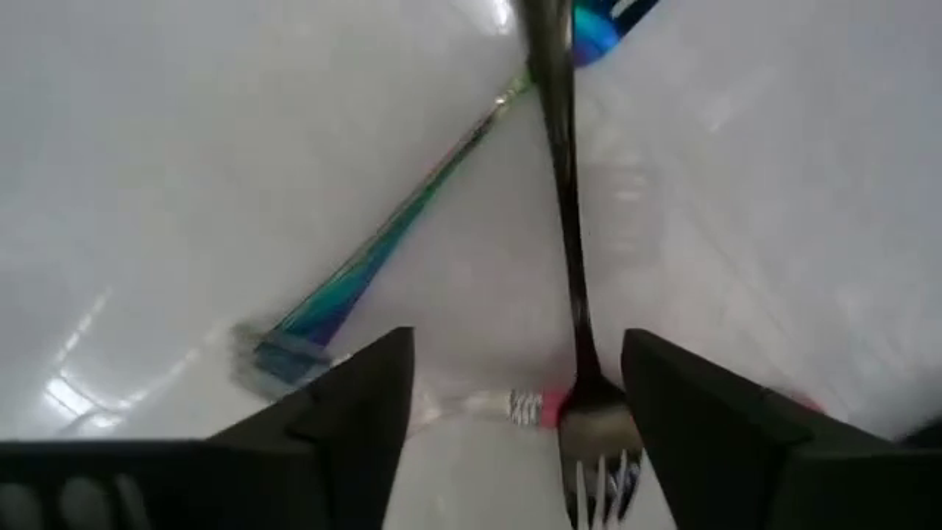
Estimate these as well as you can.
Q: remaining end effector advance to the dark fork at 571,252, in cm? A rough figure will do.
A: 3 centimetres
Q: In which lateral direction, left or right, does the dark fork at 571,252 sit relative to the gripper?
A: right
